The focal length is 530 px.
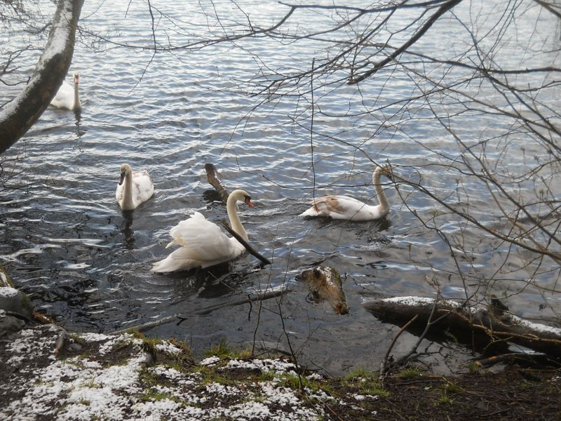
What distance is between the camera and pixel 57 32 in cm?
717

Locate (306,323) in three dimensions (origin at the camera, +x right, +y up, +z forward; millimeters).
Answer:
(295, -1264, 5965)

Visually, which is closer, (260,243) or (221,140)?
(260,243)

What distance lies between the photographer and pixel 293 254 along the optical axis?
7.58m

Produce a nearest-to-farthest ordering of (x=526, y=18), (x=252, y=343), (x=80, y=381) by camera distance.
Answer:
(x=80, y=381)
(x=252, y=343)
(x=526, y=18)

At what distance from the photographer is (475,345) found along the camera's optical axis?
18.4ft

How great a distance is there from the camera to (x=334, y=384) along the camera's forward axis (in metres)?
4.60

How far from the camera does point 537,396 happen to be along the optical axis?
4133mm

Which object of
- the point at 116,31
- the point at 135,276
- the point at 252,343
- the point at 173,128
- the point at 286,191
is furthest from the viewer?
the point at 116,31

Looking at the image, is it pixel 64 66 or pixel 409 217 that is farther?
pixel 409 217

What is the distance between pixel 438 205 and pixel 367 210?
1.30 metres

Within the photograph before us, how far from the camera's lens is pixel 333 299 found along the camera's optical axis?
20.7 ft

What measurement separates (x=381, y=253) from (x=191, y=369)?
13.6ft

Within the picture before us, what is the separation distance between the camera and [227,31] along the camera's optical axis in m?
15.7

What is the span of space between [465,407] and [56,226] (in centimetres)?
590

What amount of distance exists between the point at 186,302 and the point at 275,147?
212 inches

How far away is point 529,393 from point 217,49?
15425mm

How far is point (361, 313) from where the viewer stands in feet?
20.4

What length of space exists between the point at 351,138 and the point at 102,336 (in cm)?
791

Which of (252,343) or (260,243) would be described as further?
(260,243)

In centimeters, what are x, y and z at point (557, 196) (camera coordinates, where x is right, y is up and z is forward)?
(483, 25, 936)

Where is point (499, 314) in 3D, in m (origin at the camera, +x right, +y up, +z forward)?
(2.20, -1.05, 5.38)

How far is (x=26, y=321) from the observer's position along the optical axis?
14.5ft
